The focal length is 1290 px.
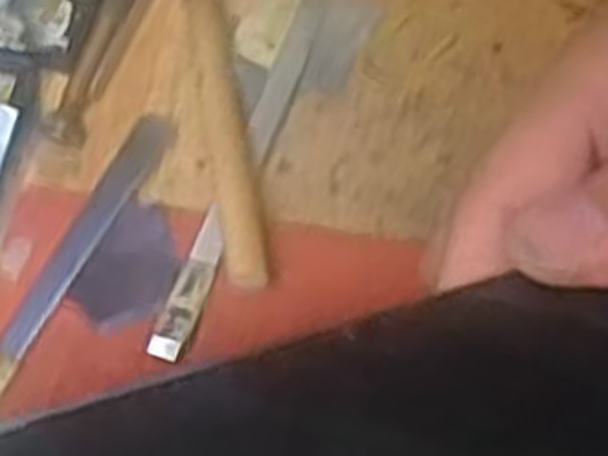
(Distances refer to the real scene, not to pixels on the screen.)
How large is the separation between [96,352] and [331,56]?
11.8cm

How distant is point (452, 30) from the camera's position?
1.324ft

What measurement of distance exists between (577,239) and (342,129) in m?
0.159

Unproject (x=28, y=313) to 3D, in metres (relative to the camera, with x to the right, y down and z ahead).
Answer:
(-0.081, 0.025, 0.376)

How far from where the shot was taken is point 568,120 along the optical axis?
264 mm

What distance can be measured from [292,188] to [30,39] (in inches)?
3.90

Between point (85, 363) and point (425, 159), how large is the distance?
0.383ft

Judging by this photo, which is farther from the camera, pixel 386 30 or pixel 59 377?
pixel 386 30

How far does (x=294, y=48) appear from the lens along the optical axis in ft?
1.325

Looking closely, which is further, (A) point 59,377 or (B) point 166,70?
(B) point 166,70

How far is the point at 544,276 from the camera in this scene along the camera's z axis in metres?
0.244

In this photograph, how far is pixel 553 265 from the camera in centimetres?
24.3

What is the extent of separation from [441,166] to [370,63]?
41mm

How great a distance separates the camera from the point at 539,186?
0.854 feet

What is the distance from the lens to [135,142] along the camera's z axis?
399 mm

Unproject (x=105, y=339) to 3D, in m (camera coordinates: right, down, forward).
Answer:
(-0.056, 0.032, 0.367)

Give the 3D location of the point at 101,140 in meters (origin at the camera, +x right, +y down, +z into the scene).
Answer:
(-0.063, -0.027, 0.401)

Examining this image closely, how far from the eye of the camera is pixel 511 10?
0.403 metres

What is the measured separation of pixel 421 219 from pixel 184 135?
0.255 feet

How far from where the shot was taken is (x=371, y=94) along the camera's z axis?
1.302 ft
